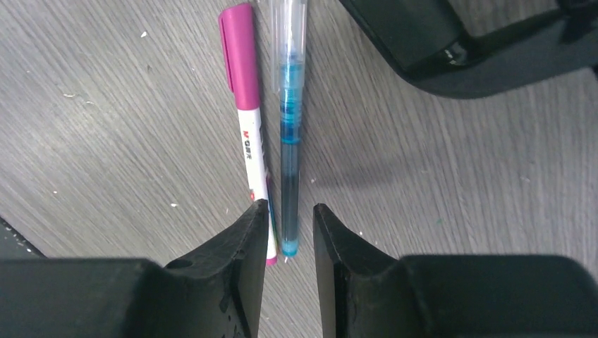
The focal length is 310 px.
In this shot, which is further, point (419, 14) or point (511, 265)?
point (419, 14)

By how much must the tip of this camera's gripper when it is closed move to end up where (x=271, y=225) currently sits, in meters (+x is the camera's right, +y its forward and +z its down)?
(-0.010, 0.024, 0.012)

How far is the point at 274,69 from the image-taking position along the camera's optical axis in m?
0.133

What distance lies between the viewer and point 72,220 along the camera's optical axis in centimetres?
20.1

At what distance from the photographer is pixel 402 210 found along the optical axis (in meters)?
0.165

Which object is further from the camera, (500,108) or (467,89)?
(500,108)

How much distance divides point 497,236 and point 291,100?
13.5 centimetres

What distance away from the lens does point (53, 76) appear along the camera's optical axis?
0.485ft

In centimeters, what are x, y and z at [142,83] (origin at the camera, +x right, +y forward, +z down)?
(-7.3, 14.4, -4.3)

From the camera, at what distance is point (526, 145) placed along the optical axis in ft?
0.452

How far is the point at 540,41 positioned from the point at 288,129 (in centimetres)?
9.2

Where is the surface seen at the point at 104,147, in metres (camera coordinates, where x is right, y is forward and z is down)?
(-0.105, 0.167, -0.014)

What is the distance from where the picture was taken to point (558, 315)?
3.0 centimetres

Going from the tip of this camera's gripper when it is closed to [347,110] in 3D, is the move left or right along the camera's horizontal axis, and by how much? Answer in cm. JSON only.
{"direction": "right", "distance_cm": 2.7}

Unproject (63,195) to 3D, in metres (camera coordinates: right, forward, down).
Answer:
(-0.146, 0.190, 0.014)

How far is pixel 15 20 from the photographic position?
13.6 cm

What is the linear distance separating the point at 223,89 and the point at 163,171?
0.207 feet

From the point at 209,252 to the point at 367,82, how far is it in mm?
95

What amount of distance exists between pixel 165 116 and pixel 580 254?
0.768 feet

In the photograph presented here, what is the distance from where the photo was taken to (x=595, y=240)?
0.525ft

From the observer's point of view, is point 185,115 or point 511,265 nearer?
point 511,265

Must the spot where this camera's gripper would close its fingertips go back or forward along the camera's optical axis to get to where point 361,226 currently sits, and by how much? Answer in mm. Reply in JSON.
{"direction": "forward", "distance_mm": 25}

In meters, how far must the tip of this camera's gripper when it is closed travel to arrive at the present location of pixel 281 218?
0.025

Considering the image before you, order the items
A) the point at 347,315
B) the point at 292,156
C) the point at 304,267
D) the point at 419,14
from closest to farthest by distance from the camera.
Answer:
the point at 347,315
the point at 419,14
the point at 292,156
the point at 304,267

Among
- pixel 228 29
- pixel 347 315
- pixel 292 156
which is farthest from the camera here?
pixel 292 156

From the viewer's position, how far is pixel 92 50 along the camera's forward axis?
139 mm

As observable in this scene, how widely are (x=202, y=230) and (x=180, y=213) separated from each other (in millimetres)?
18
